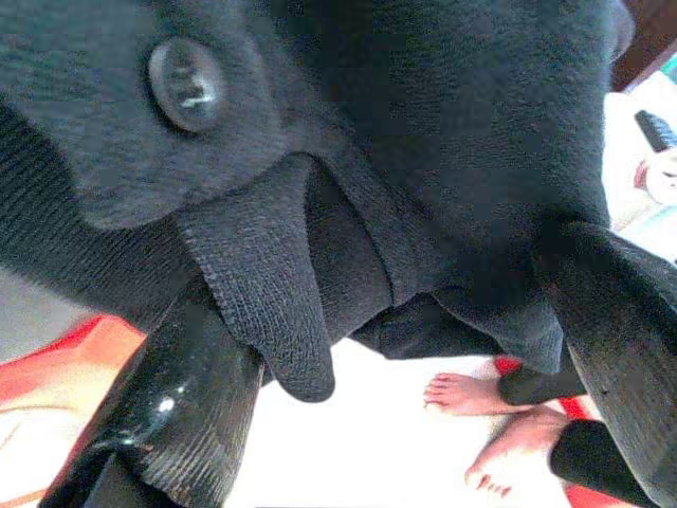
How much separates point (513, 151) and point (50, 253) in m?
0.089

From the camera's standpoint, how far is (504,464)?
2.493 ft

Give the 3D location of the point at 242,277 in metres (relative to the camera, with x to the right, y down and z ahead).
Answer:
(-0.015, 0.005, 0.064)

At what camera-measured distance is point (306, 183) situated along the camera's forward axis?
0.081 metres

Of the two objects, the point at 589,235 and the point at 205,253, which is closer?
the point at 205,253

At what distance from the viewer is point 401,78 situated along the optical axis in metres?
0.077

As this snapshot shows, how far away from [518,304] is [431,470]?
76.3cm

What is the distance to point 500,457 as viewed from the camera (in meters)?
0.758

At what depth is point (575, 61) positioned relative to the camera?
0.236ft

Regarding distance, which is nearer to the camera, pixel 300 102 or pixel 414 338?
pixel 300 102

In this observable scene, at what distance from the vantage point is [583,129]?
0.261ft

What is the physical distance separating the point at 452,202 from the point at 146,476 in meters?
0.076

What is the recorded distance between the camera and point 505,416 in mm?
816

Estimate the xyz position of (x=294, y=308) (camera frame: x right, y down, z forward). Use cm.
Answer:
(-0.8, 1.0, 7.0)

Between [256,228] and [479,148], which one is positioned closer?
[256,228]

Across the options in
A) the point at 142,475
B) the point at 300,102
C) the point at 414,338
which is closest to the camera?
the point at 142,475

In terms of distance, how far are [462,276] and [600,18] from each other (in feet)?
0.203

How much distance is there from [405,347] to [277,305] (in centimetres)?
9.0

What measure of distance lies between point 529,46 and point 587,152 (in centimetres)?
2.5

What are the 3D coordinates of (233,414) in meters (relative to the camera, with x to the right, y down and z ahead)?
(-0.016, 0.025, 0.065)

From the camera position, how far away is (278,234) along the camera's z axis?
0.068 m

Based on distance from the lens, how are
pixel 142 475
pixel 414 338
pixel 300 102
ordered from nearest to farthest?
pixel 142 475
pixel 300 102
pixel 414 338

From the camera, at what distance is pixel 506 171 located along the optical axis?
0.089 meters
